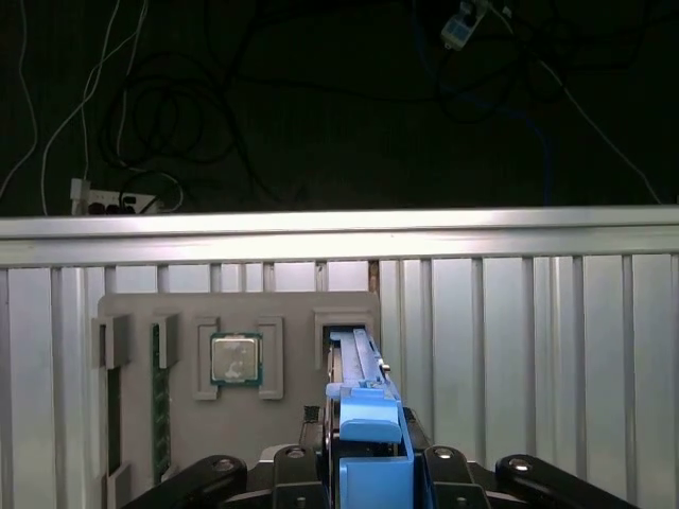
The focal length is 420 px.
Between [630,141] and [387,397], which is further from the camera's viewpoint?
[630,141]

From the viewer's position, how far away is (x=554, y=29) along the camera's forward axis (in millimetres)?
1149

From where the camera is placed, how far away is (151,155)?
44.41 inches

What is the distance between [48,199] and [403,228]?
1173 millimetres

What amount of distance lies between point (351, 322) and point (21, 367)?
251 millimetres

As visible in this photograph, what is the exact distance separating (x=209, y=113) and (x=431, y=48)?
0.629 meters

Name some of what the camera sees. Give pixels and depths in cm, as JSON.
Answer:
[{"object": "grey holder tray", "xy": [288, 312], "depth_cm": 31.0}, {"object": "seated processor chip", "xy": [234, 360], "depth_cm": 29.7}]

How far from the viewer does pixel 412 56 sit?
3.729ft

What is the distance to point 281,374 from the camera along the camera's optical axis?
302mm

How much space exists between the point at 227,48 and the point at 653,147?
121.3 centimetres

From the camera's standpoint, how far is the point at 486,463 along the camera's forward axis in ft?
1.059

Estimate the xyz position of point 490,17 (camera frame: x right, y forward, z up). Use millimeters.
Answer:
(416, 1144, 668)

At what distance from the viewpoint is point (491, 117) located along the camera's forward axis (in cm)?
114.8

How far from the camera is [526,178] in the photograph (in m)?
1.153

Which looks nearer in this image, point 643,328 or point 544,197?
point 643,328

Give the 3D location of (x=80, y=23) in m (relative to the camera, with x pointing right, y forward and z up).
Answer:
(-0.707, 1.130, 0.643)

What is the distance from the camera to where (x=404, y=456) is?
0.116m

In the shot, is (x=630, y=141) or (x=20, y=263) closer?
(x=20, y=263)
